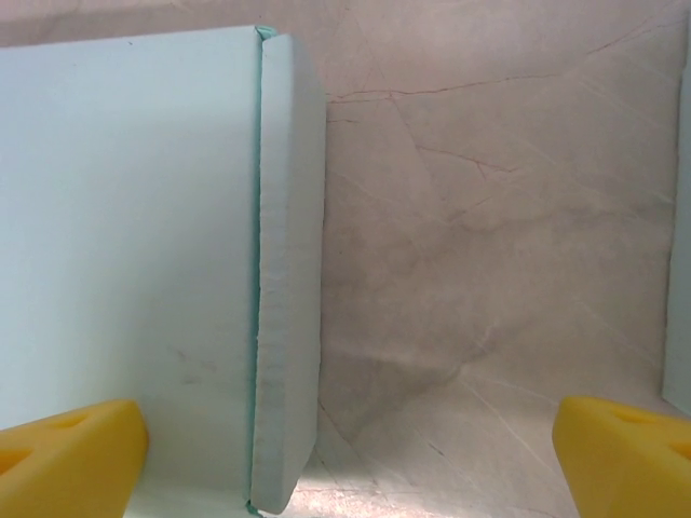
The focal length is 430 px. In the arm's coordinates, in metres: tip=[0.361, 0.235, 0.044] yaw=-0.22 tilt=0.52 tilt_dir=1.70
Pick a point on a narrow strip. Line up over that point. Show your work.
Narrow strip: at (289, 281)
Where the gripper would land: (367, 382)
Offset right in the image ~ -0.012 m
Offset up in the image ~ 0.031 m
Image right, in the arm's axes = (cos(yaw), sin(yaw)) = (cos(-0.22), sin(-0.22)) = (0.976, -0.218)
Image up, in the arm's axes = (-sin(yaw), cos(yaw)) = (0.218, 0.976)
Move = offset right * image right + offset up * image up = -0.012 * (0.976, -0.218) + 0.031 * (0.218, 0.976) = (-0.005, 0.033) m
Target = tip + move = (0.361, 0.235) + (-0.005, 0.033) = (0.356, 0.268) m
Distance to move = sqrt((-0.005)**2 + 0.033**2) = 0.033 m
Already lined up (within 0.02 m)? 0.033 >= 0.02, so no
